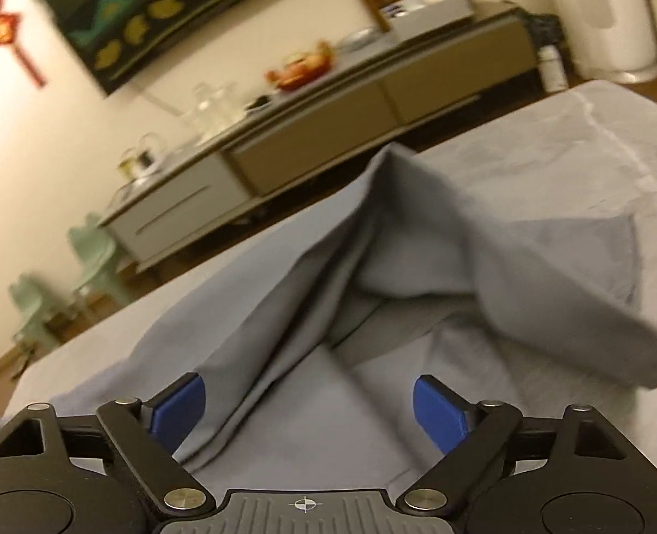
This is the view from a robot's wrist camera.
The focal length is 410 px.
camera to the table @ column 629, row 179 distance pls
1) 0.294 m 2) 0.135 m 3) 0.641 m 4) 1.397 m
1)
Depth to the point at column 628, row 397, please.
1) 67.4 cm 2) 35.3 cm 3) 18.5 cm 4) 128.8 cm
3)
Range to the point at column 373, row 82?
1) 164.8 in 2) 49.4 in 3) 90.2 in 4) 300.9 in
2)
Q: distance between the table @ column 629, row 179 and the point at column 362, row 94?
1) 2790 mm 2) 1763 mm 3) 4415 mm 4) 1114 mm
4)
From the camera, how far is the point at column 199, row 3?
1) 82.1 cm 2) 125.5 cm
2)
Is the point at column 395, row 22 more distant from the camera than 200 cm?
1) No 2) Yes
1)
